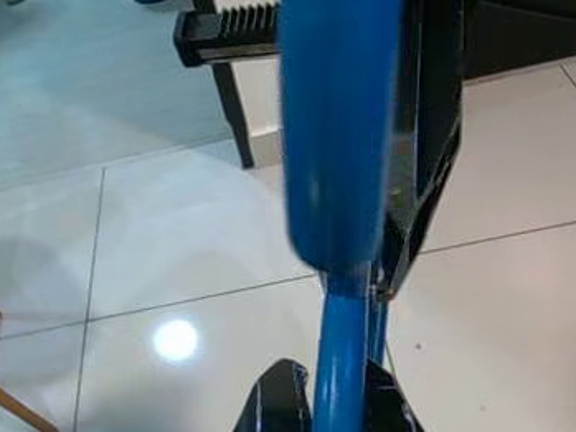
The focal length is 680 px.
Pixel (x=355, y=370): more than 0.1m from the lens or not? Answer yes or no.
no

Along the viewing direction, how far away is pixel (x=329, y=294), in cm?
8cm

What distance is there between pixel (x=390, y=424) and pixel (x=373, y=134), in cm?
4cm

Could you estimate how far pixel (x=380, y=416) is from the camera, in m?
0.08m

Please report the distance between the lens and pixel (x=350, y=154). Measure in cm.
6cm

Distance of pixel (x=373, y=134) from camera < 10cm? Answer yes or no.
yes

